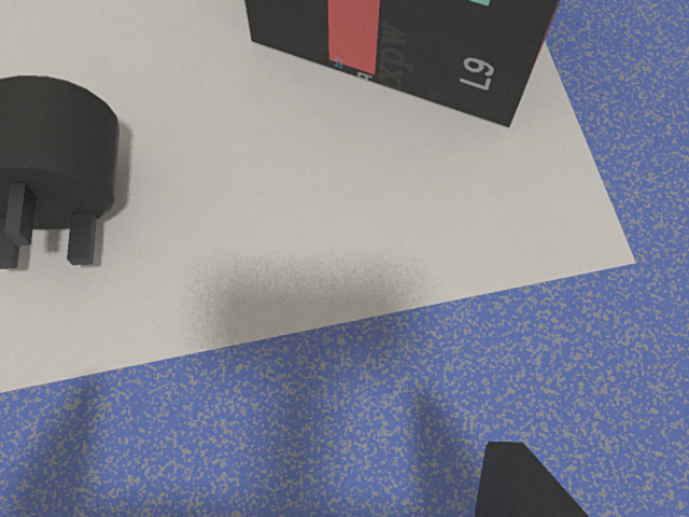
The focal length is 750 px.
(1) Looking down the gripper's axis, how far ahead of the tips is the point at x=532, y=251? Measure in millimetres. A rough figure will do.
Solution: 108 mm
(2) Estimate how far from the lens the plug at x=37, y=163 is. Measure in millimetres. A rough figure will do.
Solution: 192 mm
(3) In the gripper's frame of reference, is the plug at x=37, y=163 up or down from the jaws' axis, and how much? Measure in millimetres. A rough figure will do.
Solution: up: 20 mm
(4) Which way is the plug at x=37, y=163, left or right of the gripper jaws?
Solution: left
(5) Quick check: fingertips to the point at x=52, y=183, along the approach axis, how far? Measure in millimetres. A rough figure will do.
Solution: 100 mm
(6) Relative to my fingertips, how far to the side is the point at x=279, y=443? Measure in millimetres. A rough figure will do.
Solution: right: 8 mm
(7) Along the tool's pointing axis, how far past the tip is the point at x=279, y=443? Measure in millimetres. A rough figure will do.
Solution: 71 mm
